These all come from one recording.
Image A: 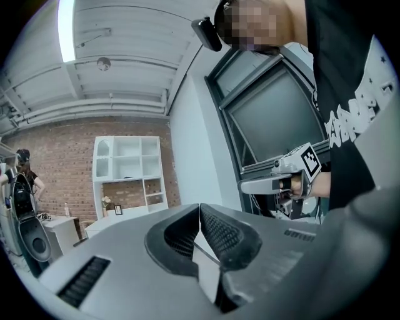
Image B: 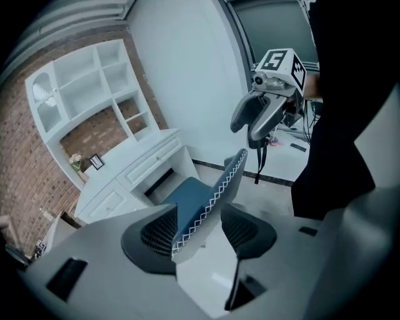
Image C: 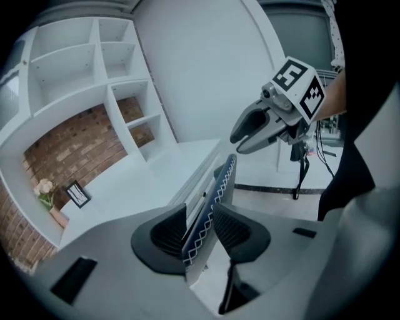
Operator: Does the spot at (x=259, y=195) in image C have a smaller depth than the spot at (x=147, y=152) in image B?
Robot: No
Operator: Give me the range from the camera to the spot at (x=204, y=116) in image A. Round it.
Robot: 0.9 m
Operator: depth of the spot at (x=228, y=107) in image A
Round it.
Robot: 1.0 m
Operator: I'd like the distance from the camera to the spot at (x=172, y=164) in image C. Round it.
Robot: 0.4 m
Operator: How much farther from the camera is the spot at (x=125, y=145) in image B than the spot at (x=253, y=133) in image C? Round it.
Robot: 0.8 m
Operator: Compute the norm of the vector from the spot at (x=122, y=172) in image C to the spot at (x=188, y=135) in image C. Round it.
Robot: 0.7 m
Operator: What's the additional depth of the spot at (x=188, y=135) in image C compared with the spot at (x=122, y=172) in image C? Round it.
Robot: 0.5 m
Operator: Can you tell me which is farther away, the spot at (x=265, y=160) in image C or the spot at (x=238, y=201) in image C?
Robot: The spot at (x=238, y=201) in image C
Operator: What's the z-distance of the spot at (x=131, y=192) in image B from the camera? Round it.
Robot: 0.6 m
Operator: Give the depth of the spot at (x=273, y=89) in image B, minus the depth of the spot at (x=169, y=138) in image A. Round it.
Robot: -1.8 m
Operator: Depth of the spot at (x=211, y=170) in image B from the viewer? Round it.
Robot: 1.3 m
